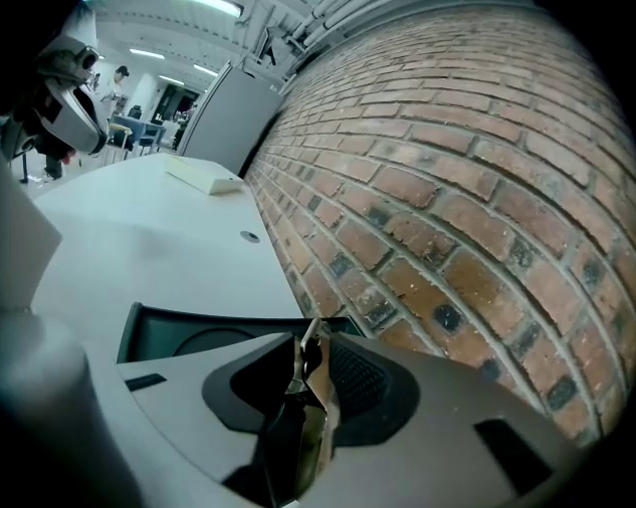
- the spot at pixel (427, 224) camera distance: 18.4 cm.
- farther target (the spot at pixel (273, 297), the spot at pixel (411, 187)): The spot at pixel (273, 297).
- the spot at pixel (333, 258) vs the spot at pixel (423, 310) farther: The spot at pixel (333, 258).
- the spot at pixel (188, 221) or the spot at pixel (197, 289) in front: The spot at pixel (197, 289).
